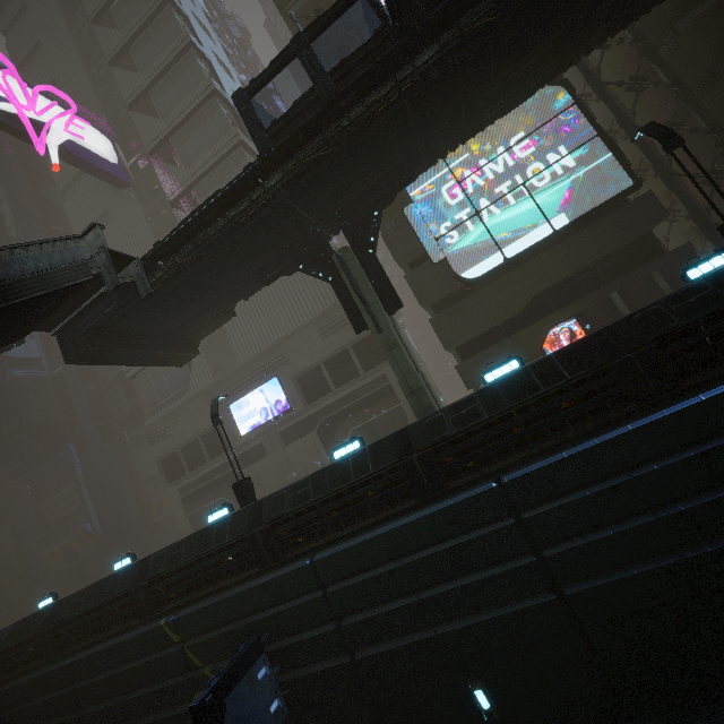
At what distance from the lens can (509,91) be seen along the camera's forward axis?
43.8 feet

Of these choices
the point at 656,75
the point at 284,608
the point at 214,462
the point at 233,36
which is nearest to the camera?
the point at 284,608

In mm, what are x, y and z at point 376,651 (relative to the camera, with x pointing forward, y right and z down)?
(10039, 392, 8016)

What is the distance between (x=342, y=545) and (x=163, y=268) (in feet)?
39.5

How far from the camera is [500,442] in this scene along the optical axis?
9609 mm

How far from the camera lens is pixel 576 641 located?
8.60 metres

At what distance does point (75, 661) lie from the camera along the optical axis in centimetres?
1397

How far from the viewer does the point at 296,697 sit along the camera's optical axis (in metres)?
10.8

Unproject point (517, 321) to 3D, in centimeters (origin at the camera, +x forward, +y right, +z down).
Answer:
(2022, 869, -224)

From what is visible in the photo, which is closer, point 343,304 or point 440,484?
point 440,484

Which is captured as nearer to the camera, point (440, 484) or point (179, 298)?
point (440, 484)

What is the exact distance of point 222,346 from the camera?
3088 cm

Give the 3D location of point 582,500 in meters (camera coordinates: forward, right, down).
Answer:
(8.47, 5.15, 3.24)

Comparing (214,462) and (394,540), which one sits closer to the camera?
(394,540)

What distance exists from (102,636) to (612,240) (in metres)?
28.4

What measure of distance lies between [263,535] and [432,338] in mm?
55959

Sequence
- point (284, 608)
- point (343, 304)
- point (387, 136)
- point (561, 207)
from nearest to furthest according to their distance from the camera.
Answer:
point (284, 608) → point (387, 136) → point (343, 304) → point (561, 207)

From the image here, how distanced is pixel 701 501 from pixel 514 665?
19.4 feet

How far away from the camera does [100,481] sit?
34.9 meters

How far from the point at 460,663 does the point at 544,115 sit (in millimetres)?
23444

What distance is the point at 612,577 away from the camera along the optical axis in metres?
8.25

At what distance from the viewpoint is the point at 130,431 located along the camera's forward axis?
38281 mm

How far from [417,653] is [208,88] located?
42.1m
